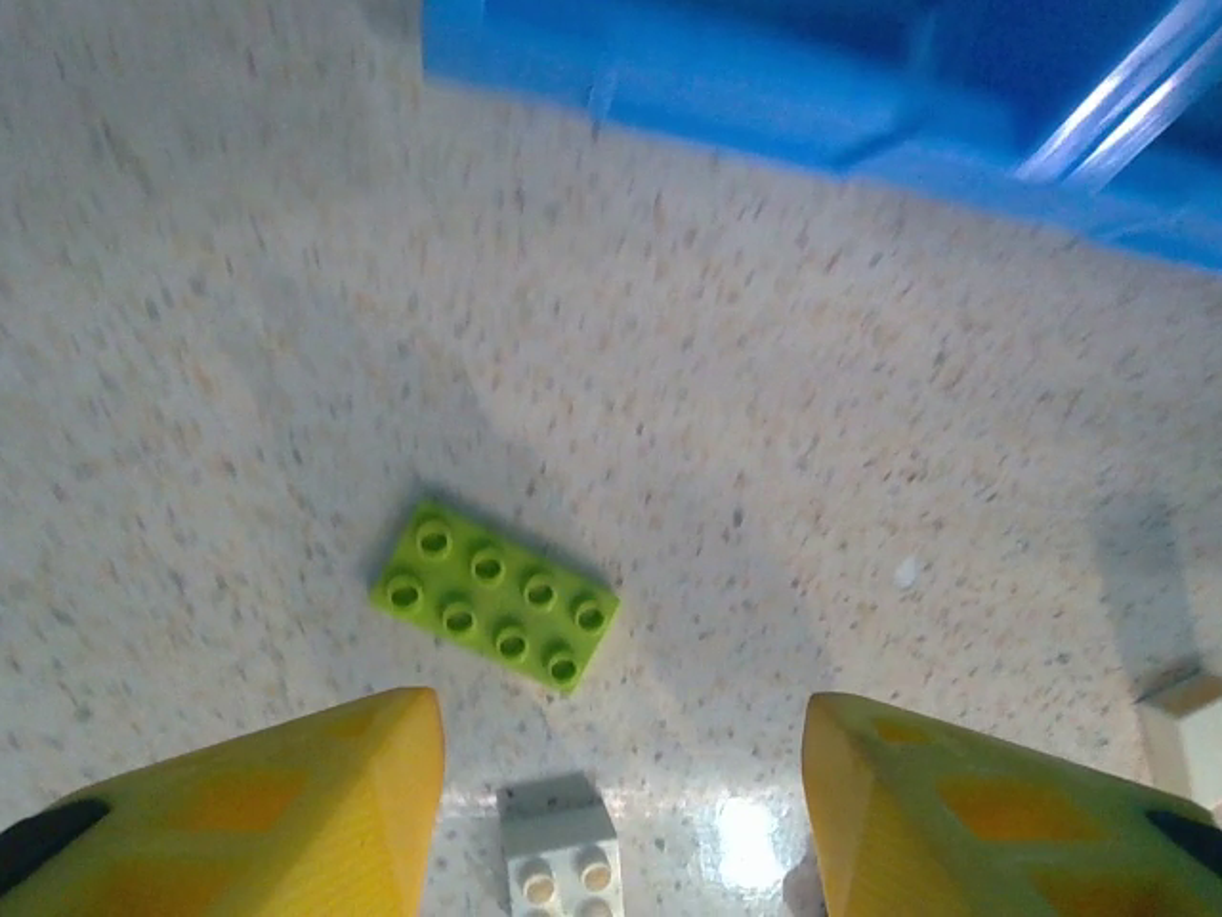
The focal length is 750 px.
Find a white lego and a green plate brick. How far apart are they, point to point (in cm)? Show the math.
White lego: at (562, 854), depth ≈ 20.5 cm
Green plate brick: at (461, 581), depth ≈ 20.1 cm
Offset in the image plane ≈ 8.1 cm
Depth offset = 20.5 - 20.1 = 0.4 cm
Straight-line distance = √(offset in the image plane² + depth offset²) = √(8.1² + 0.4²) = 8.1 cm
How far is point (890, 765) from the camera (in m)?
0.069
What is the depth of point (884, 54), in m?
0.221
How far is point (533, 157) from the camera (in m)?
0.205
